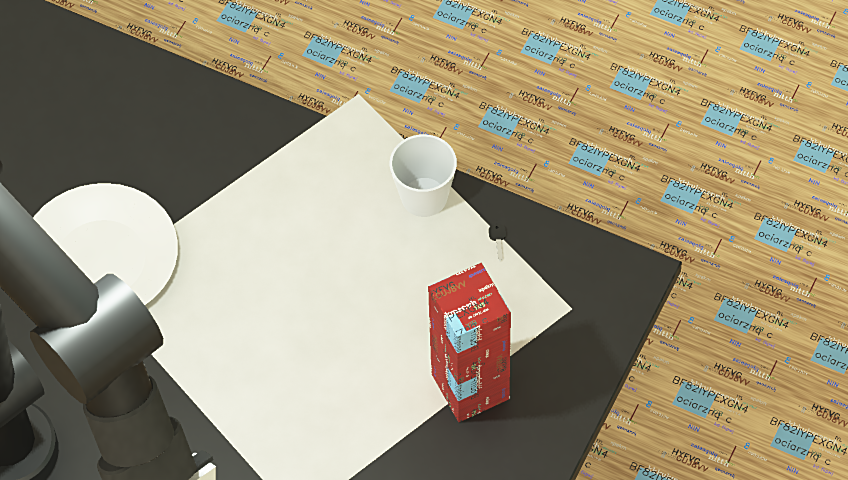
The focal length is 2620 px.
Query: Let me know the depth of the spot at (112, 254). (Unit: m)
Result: Close to 3.19 meters.
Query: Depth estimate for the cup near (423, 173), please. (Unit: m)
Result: 3.23 meters, roughly.
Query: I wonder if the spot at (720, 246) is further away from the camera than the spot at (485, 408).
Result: yep
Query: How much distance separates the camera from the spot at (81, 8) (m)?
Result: 4.18 meters or so.
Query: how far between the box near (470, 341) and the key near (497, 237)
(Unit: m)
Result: It comes to 0.31 meters.
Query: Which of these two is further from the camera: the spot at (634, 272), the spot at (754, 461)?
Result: The spot at (754, 461) is the more distant one.
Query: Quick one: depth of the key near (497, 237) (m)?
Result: About 3.19 meters.
